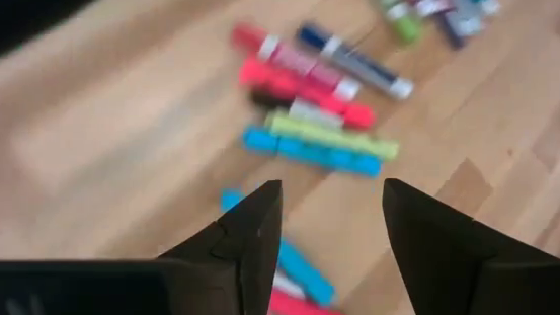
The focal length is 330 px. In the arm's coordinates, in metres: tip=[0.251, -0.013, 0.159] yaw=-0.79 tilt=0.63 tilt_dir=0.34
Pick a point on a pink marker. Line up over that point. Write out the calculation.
Pink marker: pixel (250, 37)
Where the gripper would land: (257, 204)
Gap right in the image ≈ -0.012 m
Gap up in the image ≈ 0.137 m
Image right, in the arm's axes = (cos(yaw), sin(yaw)) = (cos(-0.79), sin(-0.79)) = (0.704, -0.710)
Image up, in the arm's axes = (-sin(yaw), cos(yaw)) = (0.710, 0.704)
Move = gap right × image right + gap up × image up = -0.012 × (0.704, -0.710) + 0.137 × (0.710, 0.704) = (0.089, 0.105) m
New position = tip + move = (0.251, -0.013) + (0.089, 0.105) = (0.340, 0.092) m
Length of the move = √(0.089² + 0.105²) = 0.138 m
Already lined up (within 0.02 m)? 0.138 ≥ 0.02, so no
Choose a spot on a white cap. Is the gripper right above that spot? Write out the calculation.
White cap: pixel (401, 88)
Where the gripper would land: (257, 204)
Gap right in the image ≈ 0.132 m
Gap up in the image ≈ 0.107 m
Image right, in the arm's axes = (cos(yaw), sin(yaw)) = (cos(-0.79), sin(-0.79)) = (0.704, -0.710)
Image up, in the arm's axes = (-sin(yaw), cos(yaw)) = (0.710, 0.704)
Move = gap right × image right + gap up × image up = 0.132 × (0.704, -0.710) + 0.107 × (0.710, 0.704) = (0.169, -0.018) m
New position = tip + move = (0.251, -0.013) + (0.169, -0.018) = (0.420, -0.031) m
Length of the move = √(0.169² + (-0.018)²) = 0.170 m
Lined up (within 0.02 m)? 0.170 ≥ 0.02, so no
